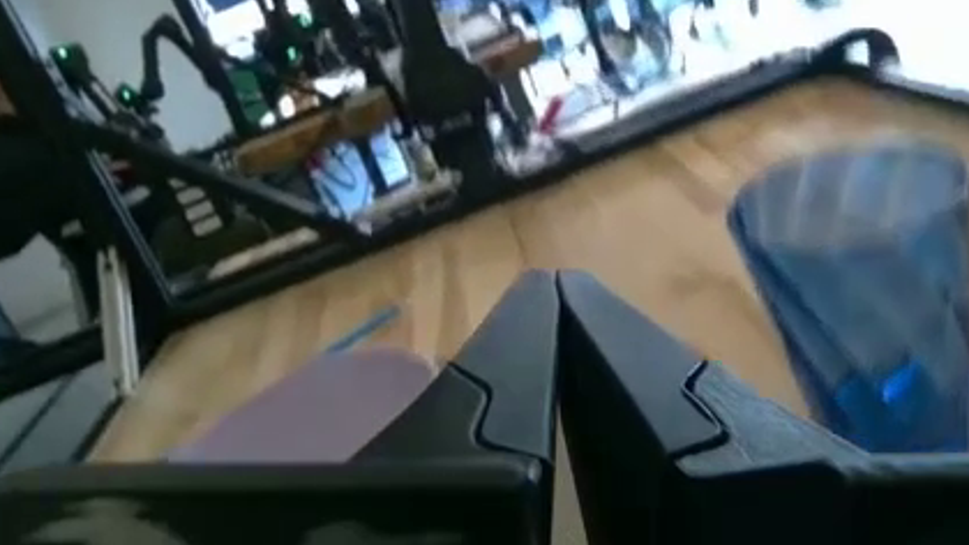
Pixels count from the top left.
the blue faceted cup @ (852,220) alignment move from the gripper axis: right: 13.5 cm, down: 6.8 cm
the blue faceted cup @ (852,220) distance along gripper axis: 18.7 cm
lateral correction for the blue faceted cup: right: 13.5 cm
